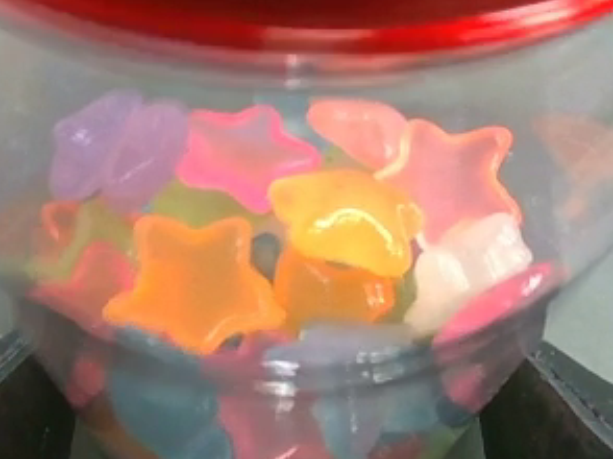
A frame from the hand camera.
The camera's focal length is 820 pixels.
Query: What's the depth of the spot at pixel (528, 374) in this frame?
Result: 11.6cm.
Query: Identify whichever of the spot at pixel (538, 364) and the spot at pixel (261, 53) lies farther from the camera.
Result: The spot at pixel (261, 53).
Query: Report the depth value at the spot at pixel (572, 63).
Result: 19.9cm.
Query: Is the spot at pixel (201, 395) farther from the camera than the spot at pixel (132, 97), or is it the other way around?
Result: The spot at pixel (132, 97).
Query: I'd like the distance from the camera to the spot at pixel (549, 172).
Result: 18.2cm.
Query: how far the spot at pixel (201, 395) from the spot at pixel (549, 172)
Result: 11.3cm.
